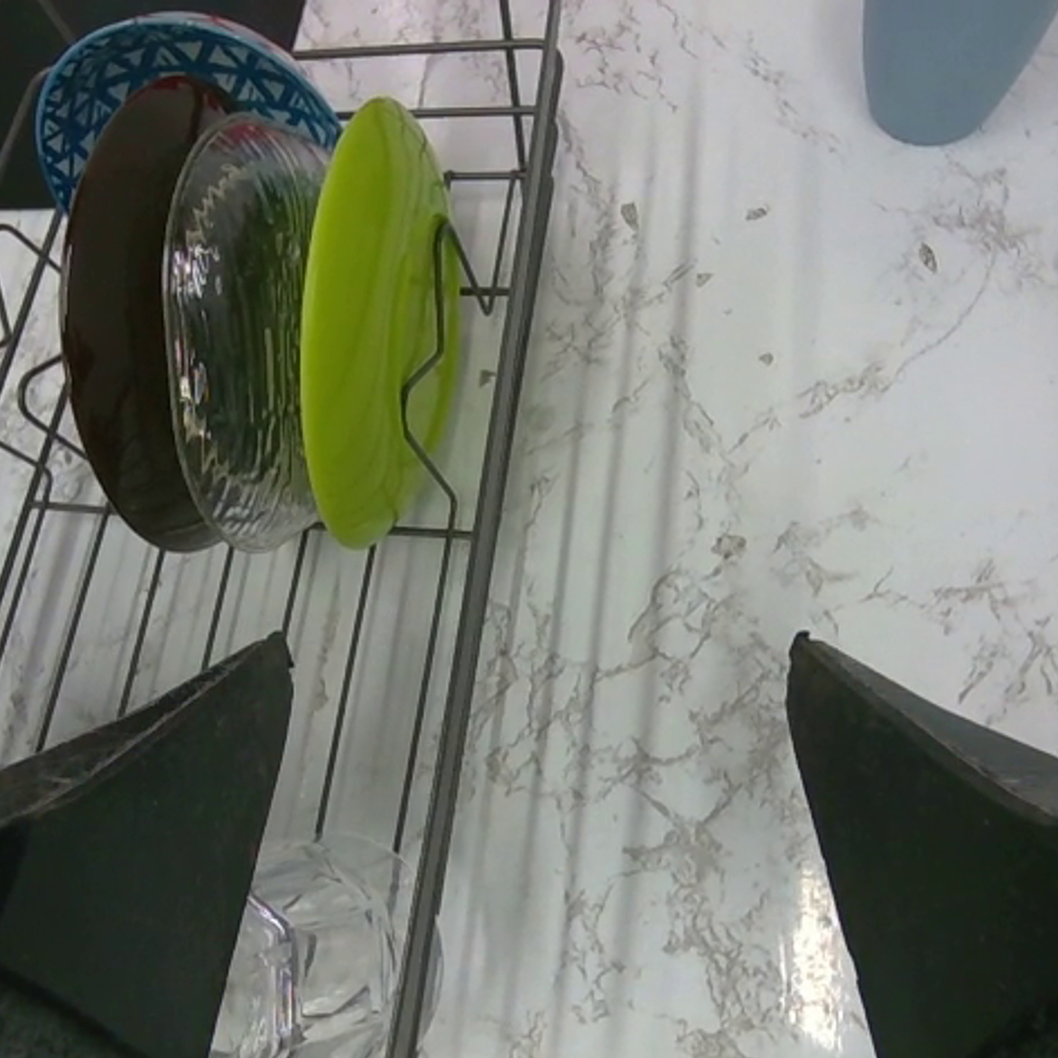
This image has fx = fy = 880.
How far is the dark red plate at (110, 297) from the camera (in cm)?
26.4
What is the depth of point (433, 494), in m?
0.366
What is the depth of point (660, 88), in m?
0.414
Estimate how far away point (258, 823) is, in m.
0.134
